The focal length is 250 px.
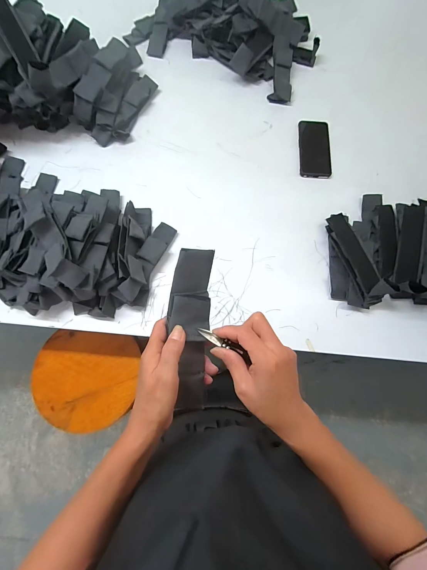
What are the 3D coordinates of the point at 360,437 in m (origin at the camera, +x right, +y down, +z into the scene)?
(0.697, 0.723, 1.202)

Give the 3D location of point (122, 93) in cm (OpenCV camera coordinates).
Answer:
(-24.1, -50.6, 67.3)

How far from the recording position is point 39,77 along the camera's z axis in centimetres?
51.3

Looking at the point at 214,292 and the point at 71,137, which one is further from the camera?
the point at 71,137

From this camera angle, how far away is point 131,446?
0.247 m

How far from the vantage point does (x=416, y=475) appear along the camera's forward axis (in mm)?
1155

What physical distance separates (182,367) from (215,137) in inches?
24.16

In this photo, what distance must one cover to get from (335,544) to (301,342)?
0.369 meters

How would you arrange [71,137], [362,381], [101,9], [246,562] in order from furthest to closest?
[362,381]
[101,9]
[71,137]
[246,562]

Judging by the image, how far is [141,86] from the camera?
0.683 m

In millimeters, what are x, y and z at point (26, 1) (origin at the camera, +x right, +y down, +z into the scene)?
(-399, -603, 541)

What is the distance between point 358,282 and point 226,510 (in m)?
0.486

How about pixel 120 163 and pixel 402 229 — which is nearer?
pixel 402 229

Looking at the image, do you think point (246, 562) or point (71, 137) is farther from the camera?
point (71, 137)

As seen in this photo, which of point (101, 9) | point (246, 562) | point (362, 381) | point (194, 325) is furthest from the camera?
point (362, 381)

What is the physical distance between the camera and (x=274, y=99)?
2.343 ft

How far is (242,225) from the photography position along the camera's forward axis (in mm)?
608

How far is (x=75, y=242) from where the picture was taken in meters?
0.474

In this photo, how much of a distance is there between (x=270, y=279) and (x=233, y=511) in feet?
1.443

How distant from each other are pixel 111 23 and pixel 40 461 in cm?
185.3

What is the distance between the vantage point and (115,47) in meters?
0.647

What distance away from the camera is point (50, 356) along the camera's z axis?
67.7 centimetres

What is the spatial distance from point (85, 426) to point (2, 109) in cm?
80.4
